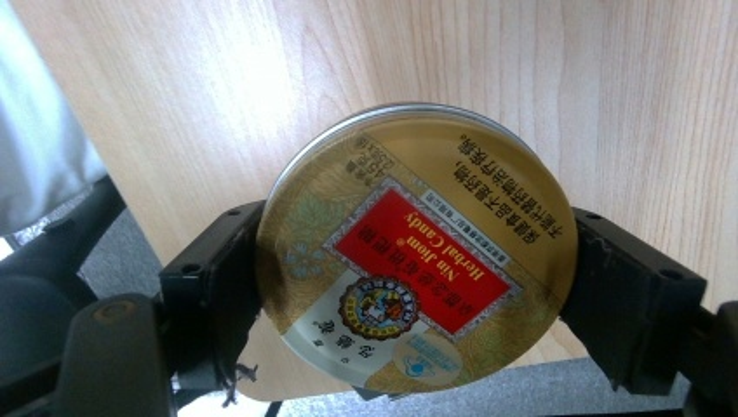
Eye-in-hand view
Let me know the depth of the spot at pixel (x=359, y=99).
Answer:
18.5 centimeters
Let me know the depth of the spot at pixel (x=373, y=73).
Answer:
17.9 centimeters
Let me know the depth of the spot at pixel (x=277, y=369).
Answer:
27.6 centimeters
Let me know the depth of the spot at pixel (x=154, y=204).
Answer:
21.3 centimeters
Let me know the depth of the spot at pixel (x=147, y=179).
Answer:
20.6 centimeters
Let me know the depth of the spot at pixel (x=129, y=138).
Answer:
19.4 centimeters
